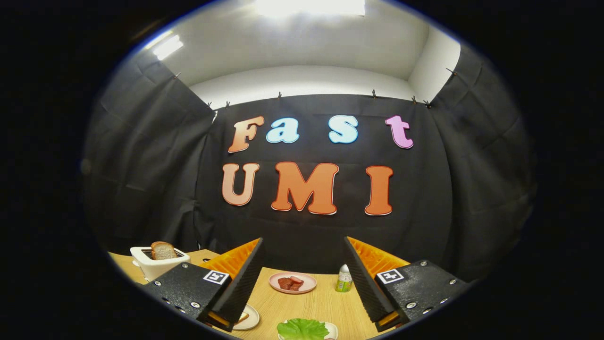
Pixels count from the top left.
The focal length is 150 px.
Seen from the camera, the spot at [211, 164] lies at a depth of forty-five inches.
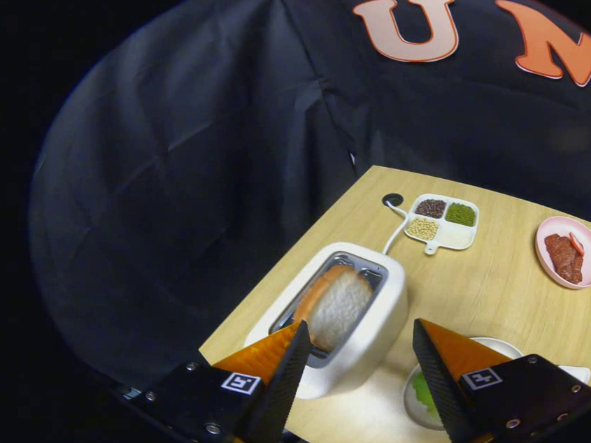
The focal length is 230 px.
Seen from the camera, the white toaster seen at [365, 321] lies at a depth of eight inches.
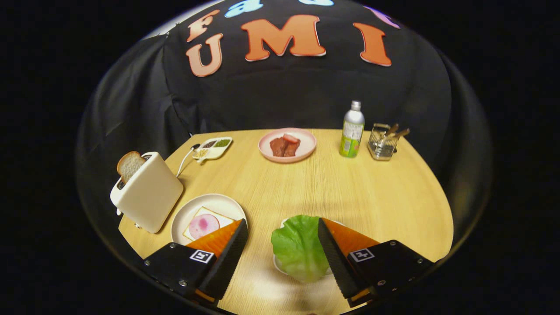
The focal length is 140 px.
Seen from the camera, the spot at [177, 188] lies at a depth of fourteen inches.
